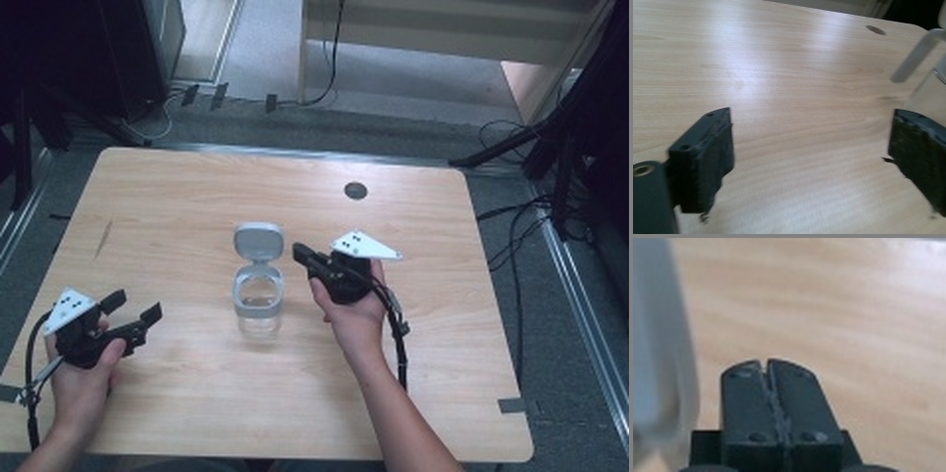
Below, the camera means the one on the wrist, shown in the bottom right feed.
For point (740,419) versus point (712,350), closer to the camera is point (740,419).
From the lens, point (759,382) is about 10 cm away.
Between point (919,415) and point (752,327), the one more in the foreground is point (919,415).
